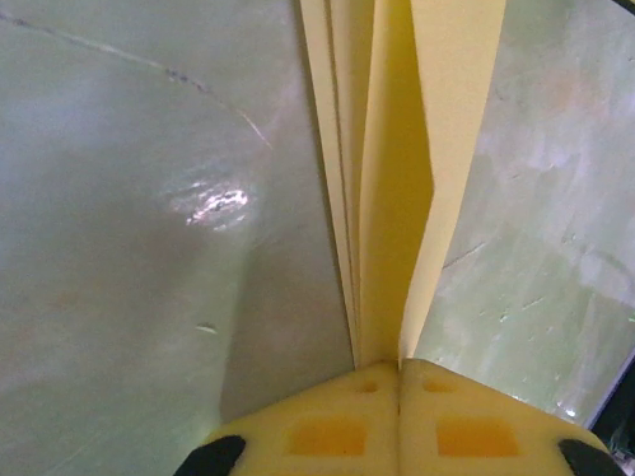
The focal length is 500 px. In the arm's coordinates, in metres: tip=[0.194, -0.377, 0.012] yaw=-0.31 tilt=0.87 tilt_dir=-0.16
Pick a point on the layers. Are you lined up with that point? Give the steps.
Layers: pixel (406, 85)
Going straight down, the gripper lands at: (399, 355)
Gap right in the picture ≈ -0.005 m
Gap up in the picture ≈ 0.052 m
Picture right, in the arm's axes = (cos(yaw), sin(yaw)) = (cos(-0.31), sin(-0.31)) = (0.952, -0.305)
Picture up, in the arm's axes = (-sin(yaw), cos(yaw)) = (0.305, 0.952)
Move = gap right × picture right + gap up × picture up = -0.005 × (0.952, -0.305) + 0.052 × (0.305, 0.952) = (0.011, 0.051) m
Goal = tip + move = (0.194, -0.377) + (0.011, 0.051) = (0.205, -0.326) m
Length of the move = √(0.011² + 0.051²) = 0.052 m
Lined up (within 0.02 m)? 0.052 ≥ 0.02, so no
